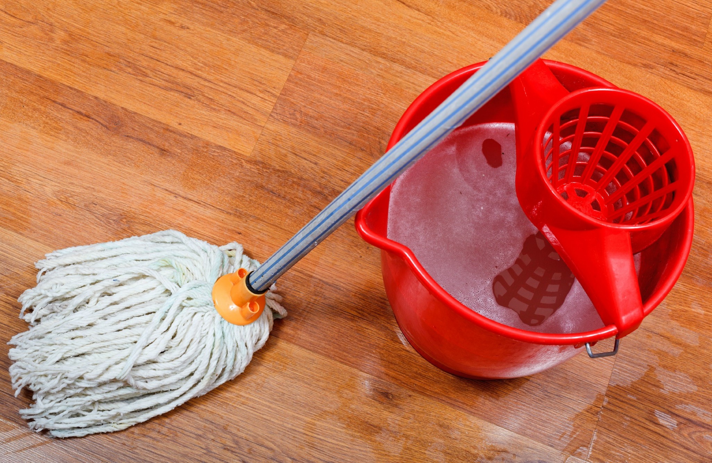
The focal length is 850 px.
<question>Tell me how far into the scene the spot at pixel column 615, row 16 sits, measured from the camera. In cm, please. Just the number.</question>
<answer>105.3</answer>
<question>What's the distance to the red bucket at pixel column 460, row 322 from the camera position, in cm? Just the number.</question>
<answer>72.9</answer>
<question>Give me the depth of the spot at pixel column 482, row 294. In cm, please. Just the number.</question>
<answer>85.0</answer>
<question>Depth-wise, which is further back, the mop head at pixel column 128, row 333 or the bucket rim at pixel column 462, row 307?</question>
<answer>mop head</answer>
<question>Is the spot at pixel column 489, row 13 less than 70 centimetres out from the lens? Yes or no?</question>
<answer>No.</answer>
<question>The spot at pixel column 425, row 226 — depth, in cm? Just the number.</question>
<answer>86.6</answer>
